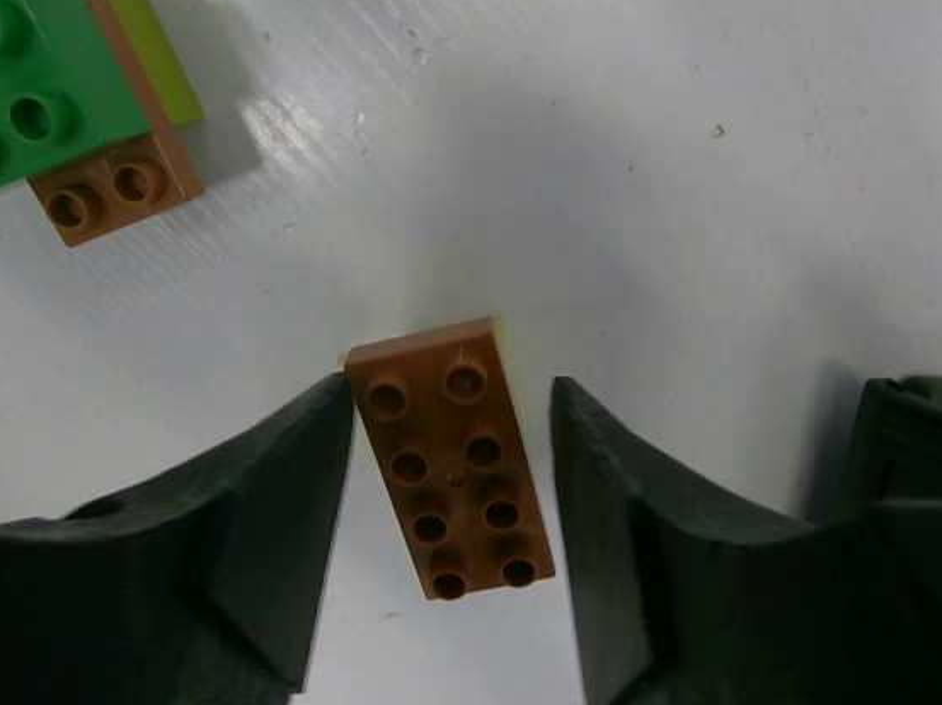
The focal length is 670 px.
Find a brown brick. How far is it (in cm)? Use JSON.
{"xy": [452, 455], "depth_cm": 14.0}
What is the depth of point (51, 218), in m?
0.139
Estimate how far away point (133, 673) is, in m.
0.061
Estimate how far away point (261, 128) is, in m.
0.162
